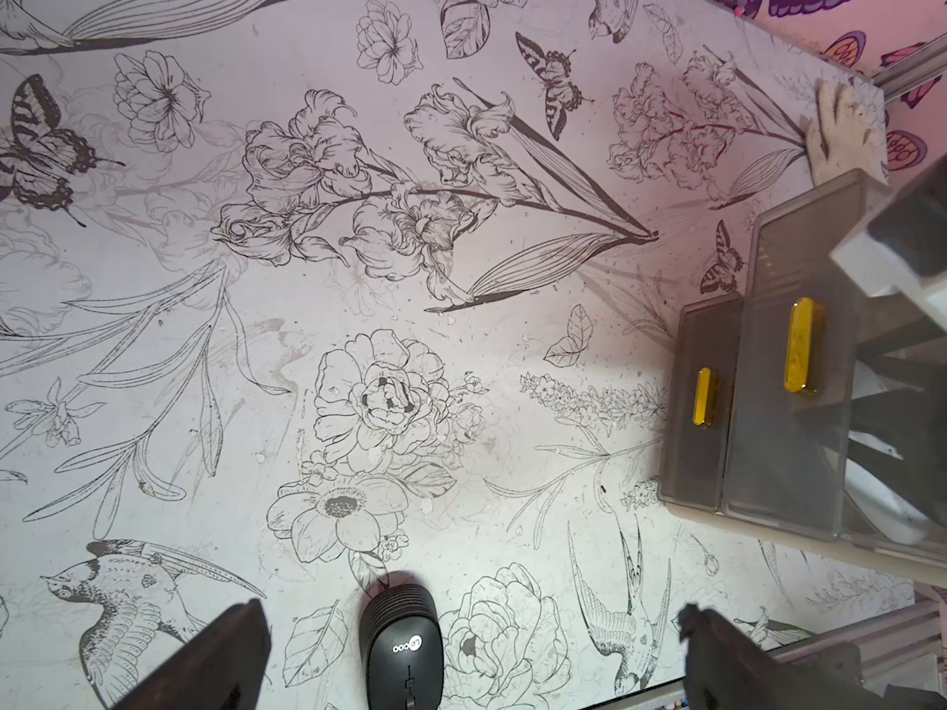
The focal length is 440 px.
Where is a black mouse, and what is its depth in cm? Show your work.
Position in the image: (401, 640)
Opposite edges: (364, 664), (443, 653)
Size in the image = √((443 - 364)² + (664 - 653)²) = 80 px
Physical size ≈ 5.6 cm
Distance from the camera = focal length · physical size / size in the image = 440 · 5.6 / 80 = 30.8 cm
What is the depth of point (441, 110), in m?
0.38
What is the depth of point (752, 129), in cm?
54.0
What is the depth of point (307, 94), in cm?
33.7
